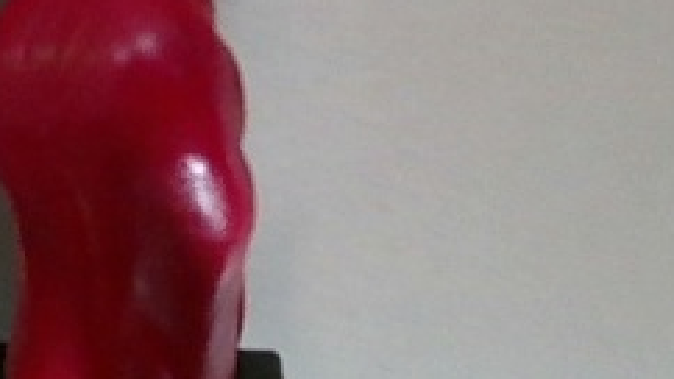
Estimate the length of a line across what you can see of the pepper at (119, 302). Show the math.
Real span ≈ 2.5 cm
Opposite edges: (19, 311), (244, 293)
Span in the image = √((244 - 19)² + (311 - 293)²) = 226 px
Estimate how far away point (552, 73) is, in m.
0.18
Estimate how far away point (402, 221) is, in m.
0.19
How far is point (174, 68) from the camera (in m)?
0.11
